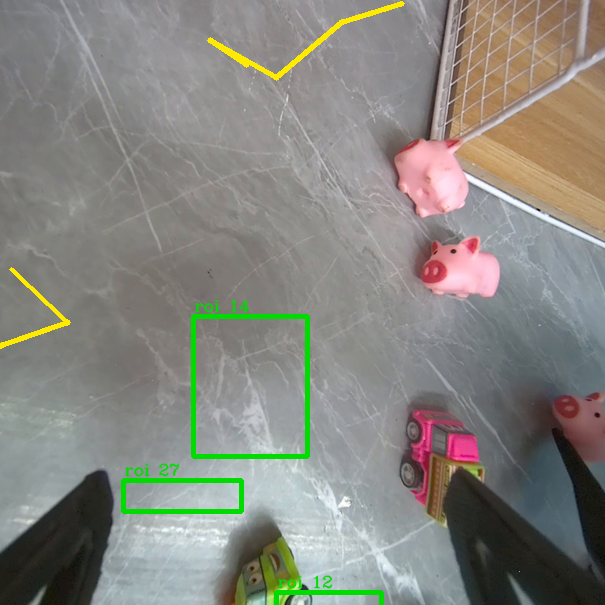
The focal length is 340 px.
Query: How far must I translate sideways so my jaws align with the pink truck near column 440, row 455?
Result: Right 3.4 inches.
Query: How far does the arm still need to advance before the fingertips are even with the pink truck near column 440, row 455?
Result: 2.5 inches.
